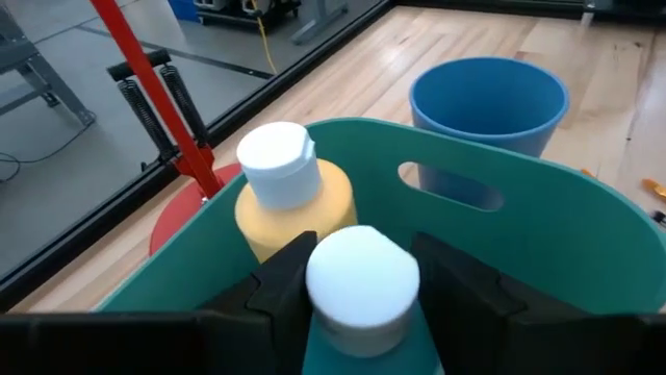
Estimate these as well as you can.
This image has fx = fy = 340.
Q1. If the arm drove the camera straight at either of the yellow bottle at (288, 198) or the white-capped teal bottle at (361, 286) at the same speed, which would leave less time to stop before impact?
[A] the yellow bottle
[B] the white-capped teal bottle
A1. B

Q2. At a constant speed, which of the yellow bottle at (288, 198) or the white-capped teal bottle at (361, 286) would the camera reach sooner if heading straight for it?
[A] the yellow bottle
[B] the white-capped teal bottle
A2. B

